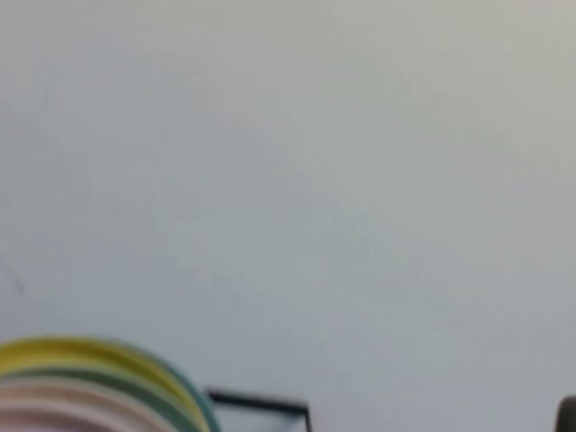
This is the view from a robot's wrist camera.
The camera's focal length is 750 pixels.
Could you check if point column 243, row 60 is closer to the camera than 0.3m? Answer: No
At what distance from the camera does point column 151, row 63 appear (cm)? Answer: 53cm
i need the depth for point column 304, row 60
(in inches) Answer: 21in
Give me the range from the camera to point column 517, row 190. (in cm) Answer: 57cm
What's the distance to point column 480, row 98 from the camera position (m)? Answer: 0.56m
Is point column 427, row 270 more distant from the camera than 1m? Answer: No
